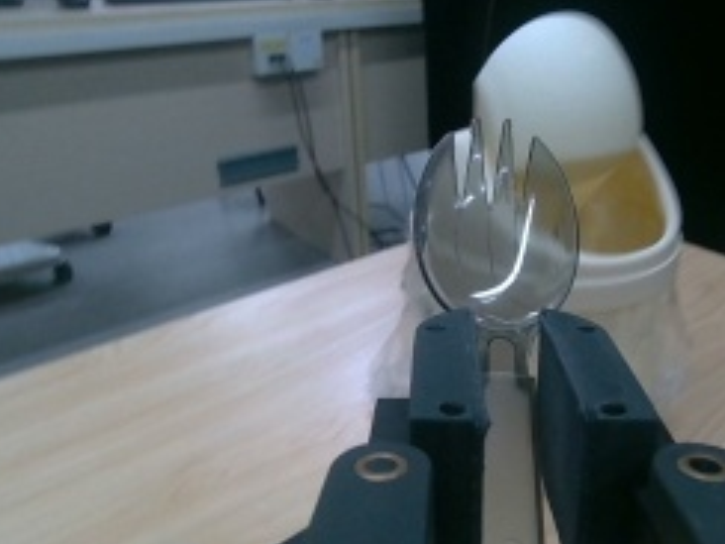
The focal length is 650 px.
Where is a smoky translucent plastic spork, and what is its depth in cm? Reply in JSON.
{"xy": [494, 233], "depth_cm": 13.9}
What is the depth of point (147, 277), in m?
1.807
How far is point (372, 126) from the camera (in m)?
1.660
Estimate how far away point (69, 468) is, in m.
0.361
